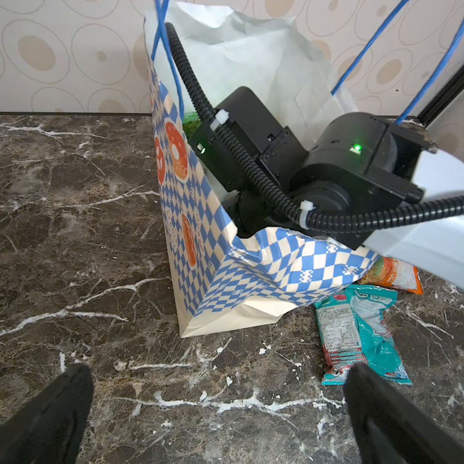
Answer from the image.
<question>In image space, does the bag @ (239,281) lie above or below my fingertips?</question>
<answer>Above</answer>
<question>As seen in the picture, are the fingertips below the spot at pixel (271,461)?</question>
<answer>No</answer>
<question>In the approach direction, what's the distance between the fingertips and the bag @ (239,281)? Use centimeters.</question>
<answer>10.2 centimeters</answer>
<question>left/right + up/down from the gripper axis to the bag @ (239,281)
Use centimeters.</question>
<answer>Right by 1.7 centimeters, down by 3.6 centimeters</answer>
